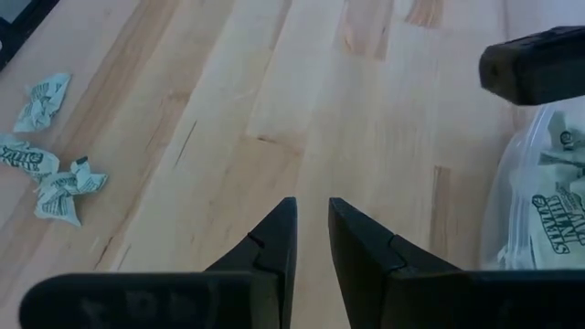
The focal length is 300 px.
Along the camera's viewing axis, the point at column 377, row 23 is 0.252 meters out.
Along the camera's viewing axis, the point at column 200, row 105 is 0.211 meters out.
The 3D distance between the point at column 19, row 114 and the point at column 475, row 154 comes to 0.305 meters.
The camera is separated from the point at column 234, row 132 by 0.203 meters.
